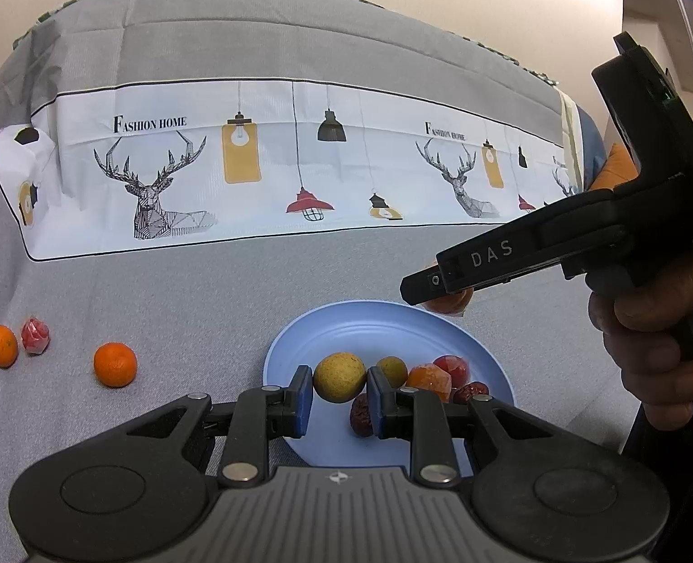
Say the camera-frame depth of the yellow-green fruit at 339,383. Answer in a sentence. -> The estimated depth of the yellow-green fruit at 339,383 from the camera is 13.7 cm.
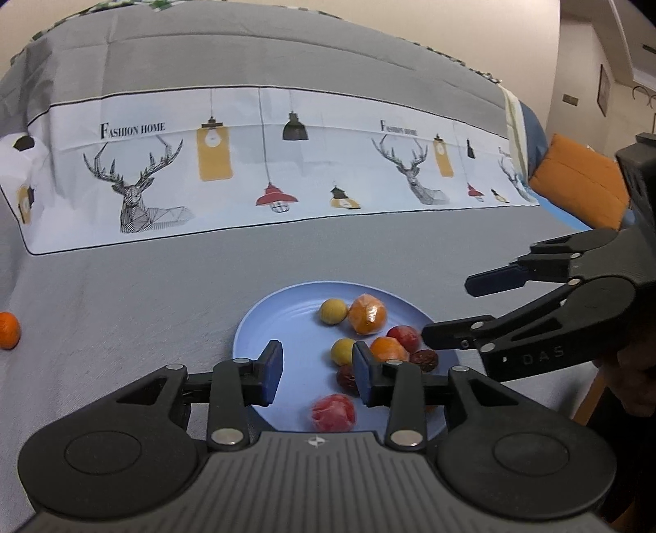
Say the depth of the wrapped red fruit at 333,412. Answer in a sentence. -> The estimated depth of the wrapped red fruit at 333,412 from the camera is 19.2 cm.
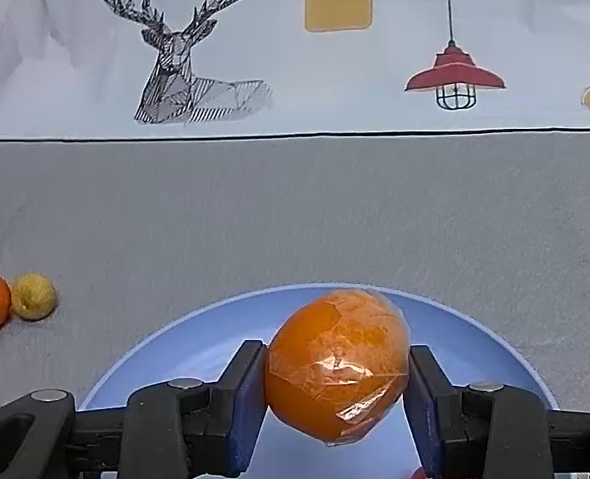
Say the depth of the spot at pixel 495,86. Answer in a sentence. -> The estimated depth of the spot at pixel 495,86 from the camera is 47.7 cm.
